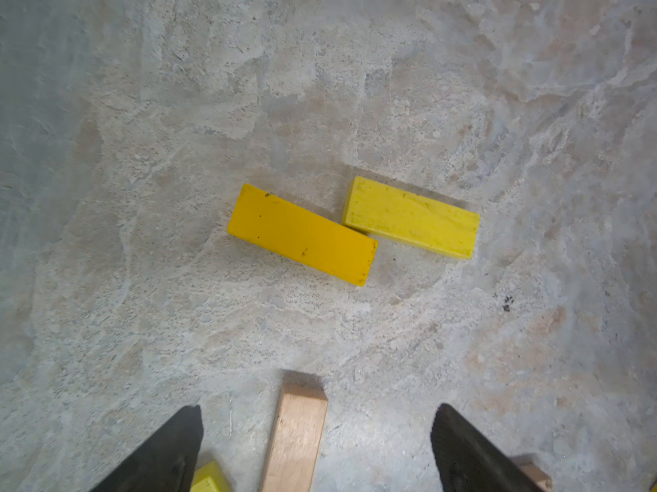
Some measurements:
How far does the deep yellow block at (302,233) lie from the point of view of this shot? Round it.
It's 6 inches away.

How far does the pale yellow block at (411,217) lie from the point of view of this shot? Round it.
It's 7 inches away.

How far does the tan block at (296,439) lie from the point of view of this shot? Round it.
It's 6 inches away.

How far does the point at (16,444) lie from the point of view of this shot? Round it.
It's 6 inches away.

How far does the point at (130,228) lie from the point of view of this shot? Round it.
It's 6 inches away.

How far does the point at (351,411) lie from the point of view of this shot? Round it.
It's 7 inches away.

